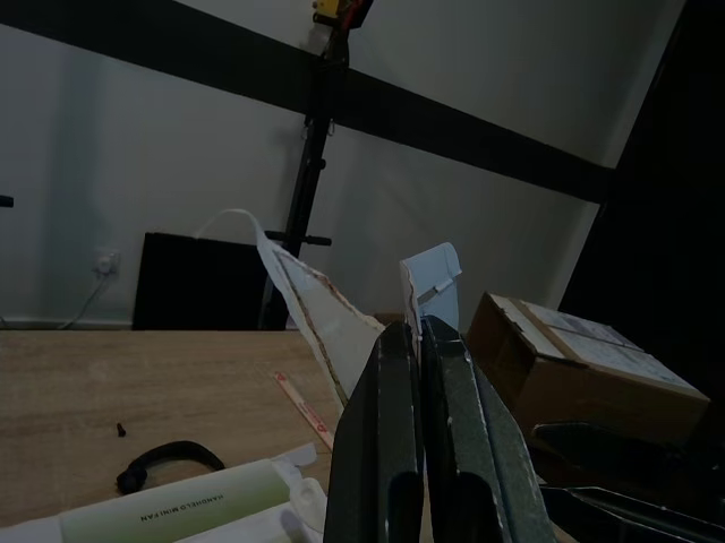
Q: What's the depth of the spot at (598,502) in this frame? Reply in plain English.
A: The spot at (598,502) is at a depth of 0.21 m.
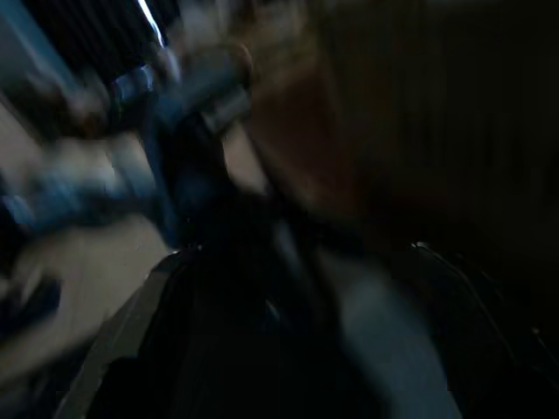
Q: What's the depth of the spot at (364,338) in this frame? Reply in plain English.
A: The spot at (364,338) is at a depth of 0.82 m.
